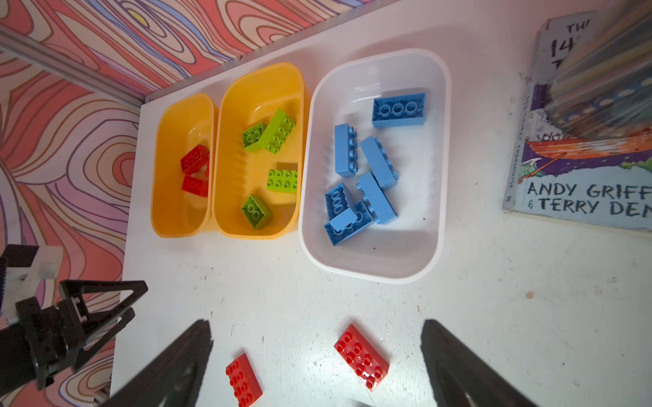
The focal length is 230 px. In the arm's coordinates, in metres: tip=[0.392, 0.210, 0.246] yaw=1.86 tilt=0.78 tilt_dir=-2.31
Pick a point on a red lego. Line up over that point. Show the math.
Red lego: at (370, 366)
Spot straight below the gripper: (383, 280)
Error right in the picture ≈ -0.030 m
Error up in the picture ≈ -0.102 m
Picture right, in the arm's axes = (cos(yaw), sin(yaw)) = (cos(1.86), sin(1.86)) = (-0.285, 0.958)
Picture up, in the arm's axes = (-sin(yaw), cos(yaw)) = (-0.958, -0.285)
Move = error right × picture right + error up × picture up = -0.030 × (-0.285, 0.958) + (-0.102) × (-0.958, -0.285) = (0.106, 0.000) m
New position = tip + move = (0.392, 0.210) + (0.106, 0.000) = (0.498, 0.210) m
Distance to move = √(0.106² + 0.000²) = 0.106 m
Lined up before moving (within 0.02 m)? 0.106 ≥ 0.02, so no
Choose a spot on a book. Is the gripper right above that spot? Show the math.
Book: at (576, 178)
Spot straight below the gripper: (383, 280)
Error right in the picture ≈ 0.175 m
Error up in the picture ≈ 0.092 m
Picture right, in the arm's axes = (cos(yaw), sin(yaw)) = (cos(1.86), sin(1.86)) = (-0.285, 0.958)
Picture up, in the arm's axes = (-sin(yaw), cos(yaw)) = (-0.958, -0.285)
Move = error right × picture right + error up × picture up = 0.175 × (-0.285, 0.958) + 0.092 × (-0.958, -0.285) = (-0.138, 0.141) m
New position = tip + move = (0.392, 0.210) + (-0.138, 0.141) = (0.254, 0.351) m
Distance to move = √((-0.138)² + 0.141²) = 0.197 m
Lined up (within 0.02 m)? 0.197 ≥ 0.02, so no
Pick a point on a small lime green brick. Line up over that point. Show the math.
Small lime green brick: at (282, 178)
Spot straight below the gripper: (383, 280)
Error right in the picture ≈ -0.157 m
Error up in the picture ≈ 0.134 m
Picture right, in the arm's axes = (cos(yaw), sin(yaw)) = (cos(1.86), sin(1.86)) = (-0.285, 0.958)
Picture up, in the arm's axes = (-sin(yaw), cos(yaw)) = (-0.958, -0.285)
Move = error right × picture right + error up × picture up = -0.157 × (-0.285, 0.958) + 0.134 × (-0.958, -0.285) = (-0.084, -0.189) m
New position = tip + move = (0.392, 0.210) + (-0.084, -0.189) = (0.308, 0.021) m
Distance to move = √((-0.084)² + (-0.189)²) = 0.207 m
Lined up before moving (within 0.02 m)? 0.207 ≥ 0.02, so no
